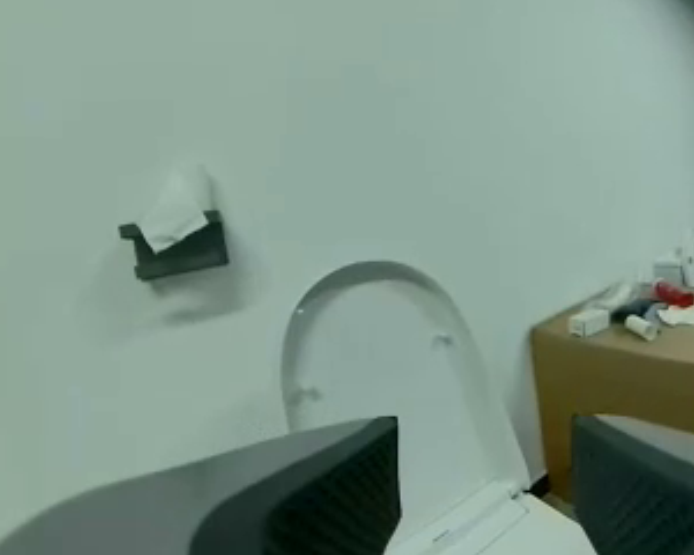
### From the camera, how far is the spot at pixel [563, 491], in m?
0.954 meters.

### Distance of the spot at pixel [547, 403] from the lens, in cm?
Around 94.7 centimeters.

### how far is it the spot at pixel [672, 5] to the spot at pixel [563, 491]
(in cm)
Close to 302.0 centimeters.

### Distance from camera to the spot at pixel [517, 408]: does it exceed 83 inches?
no

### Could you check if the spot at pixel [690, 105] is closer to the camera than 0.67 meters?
no

